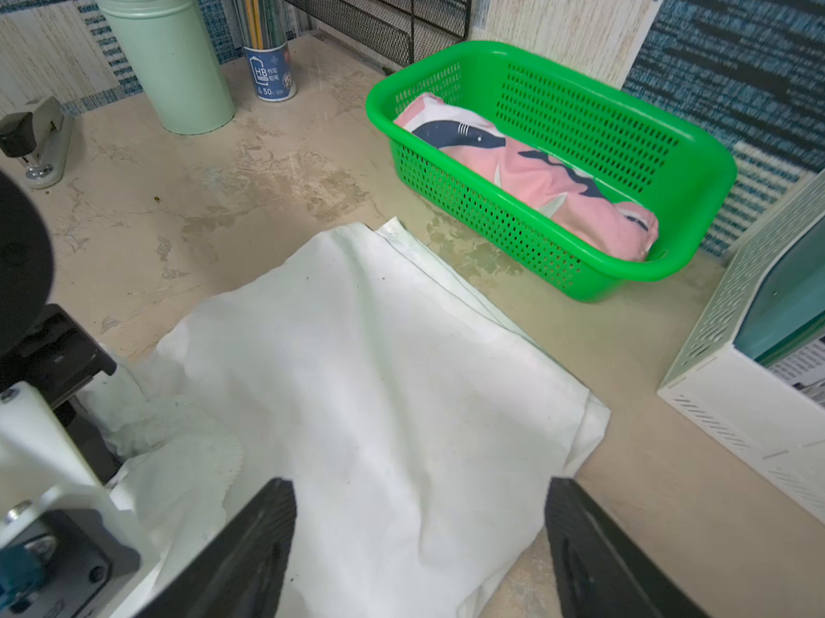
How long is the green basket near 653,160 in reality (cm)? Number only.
38.1

